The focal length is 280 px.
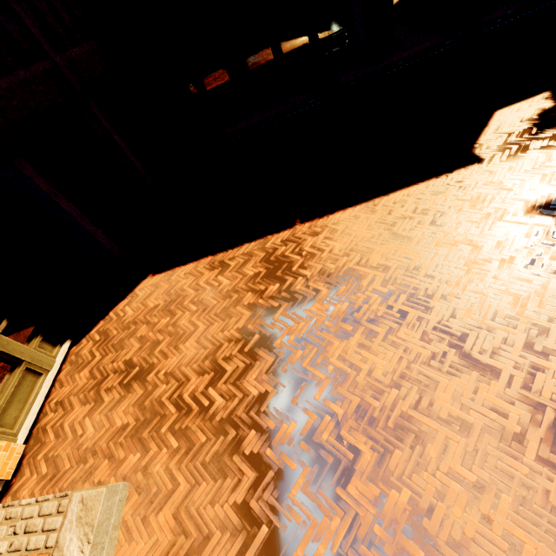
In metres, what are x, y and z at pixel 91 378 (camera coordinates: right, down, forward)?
(-3.74, 2.01, 5.58)

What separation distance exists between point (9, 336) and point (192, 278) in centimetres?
363

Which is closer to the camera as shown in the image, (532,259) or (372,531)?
(372,531)

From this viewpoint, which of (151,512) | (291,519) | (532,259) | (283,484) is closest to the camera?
(291,519)

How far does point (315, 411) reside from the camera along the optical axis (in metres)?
3.73

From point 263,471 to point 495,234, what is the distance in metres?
4.92

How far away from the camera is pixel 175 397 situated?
4625mm

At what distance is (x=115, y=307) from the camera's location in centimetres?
680

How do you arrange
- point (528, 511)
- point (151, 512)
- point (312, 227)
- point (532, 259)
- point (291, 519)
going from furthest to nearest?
point (312, 227) > point (532, 259) > point (151, 512) > point (291, 519) > point (528, 511)

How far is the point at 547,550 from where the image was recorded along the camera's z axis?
93.9 inches

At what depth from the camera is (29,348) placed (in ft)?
18.2

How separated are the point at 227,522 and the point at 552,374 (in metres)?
4.10

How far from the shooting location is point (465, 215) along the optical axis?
4910mm

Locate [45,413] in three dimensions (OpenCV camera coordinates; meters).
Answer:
(-4.52, 2.64, 5.40)

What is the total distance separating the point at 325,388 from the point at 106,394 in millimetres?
4113

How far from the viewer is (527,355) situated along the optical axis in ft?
10.8

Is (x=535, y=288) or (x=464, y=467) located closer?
(x=464, y=467)

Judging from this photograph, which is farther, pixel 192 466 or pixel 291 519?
pixel 192 466

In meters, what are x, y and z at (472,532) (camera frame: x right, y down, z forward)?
(1.81, 2.38, 2.59)

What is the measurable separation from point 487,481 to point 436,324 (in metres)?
1.79

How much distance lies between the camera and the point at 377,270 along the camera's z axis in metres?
4.82

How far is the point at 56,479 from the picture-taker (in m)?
4.43

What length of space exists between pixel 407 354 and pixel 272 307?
233 centimetres
